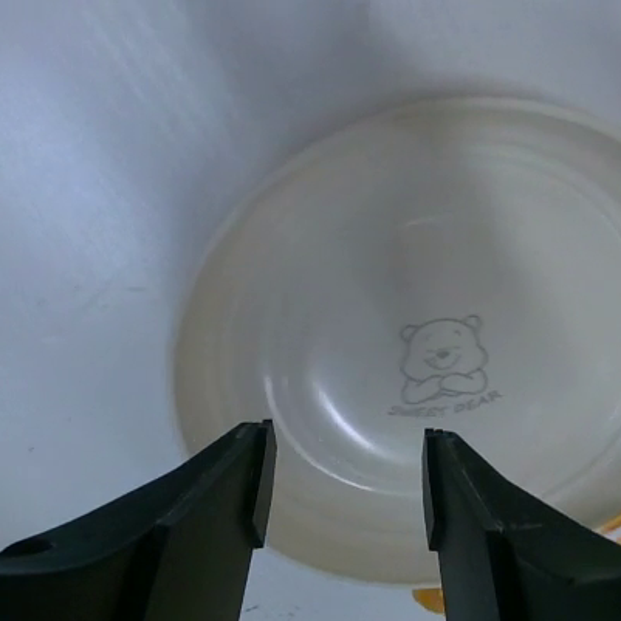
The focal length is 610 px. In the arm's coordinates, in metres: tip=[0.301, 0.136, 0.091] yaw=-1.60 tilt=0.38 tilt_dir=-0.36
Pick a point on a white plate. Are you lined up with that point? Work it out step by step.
White plate: at (477, 267)
Spot straight below the gripper: (325, 306)
Error right in the image ≈ 0.055 m
Error up in the image ≈ 0.013 m
Image right, in the arm's axes = (cos(yaw), sin(yaw)) = (cos(-1.60), sin(-1.60)) = (-0.029, -1.000)
Image up, in the arm's axes = (-sin(yaw), cos(yaw)) = (1.000, -0.029)
Move = error right × image right + error up × image up = 0.055 × (-0.029, -1.000) + 0.013 × (1.000, -0.029) = (0.011, -0.055) m
Target = tip + move = (0.301, 0.136) + (0.011, -0.055) = (0.312, 0.081) m
Length of the move = √(0.011² + (-0.055)²) = 0.056 m
Lined up (within 0.02 m)? 0.056 ≥ 0.02, so no
